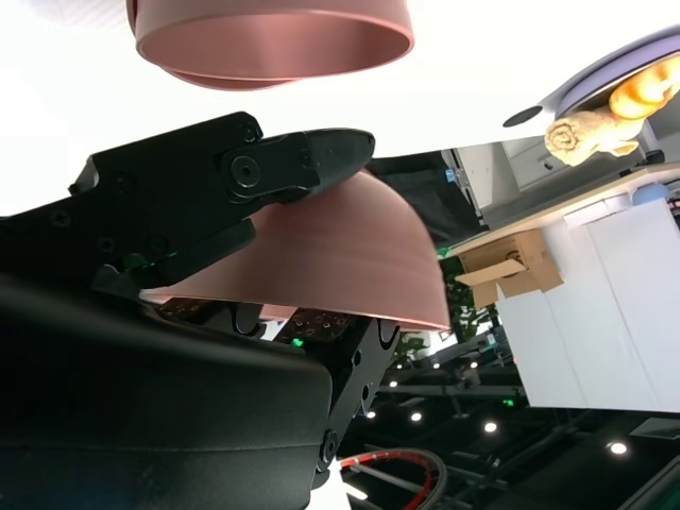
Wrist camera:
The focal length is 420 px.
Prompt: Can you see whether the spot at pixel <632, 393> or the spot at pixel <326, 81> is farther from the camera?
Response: the spot at pixel <632, 393>

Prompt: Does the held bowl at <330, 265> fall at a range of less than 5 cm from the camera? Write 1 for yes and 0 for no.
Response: 0

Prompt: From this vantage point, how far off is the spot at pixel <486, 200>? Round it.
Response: 190 cm

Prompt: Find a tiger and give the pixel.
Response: not found

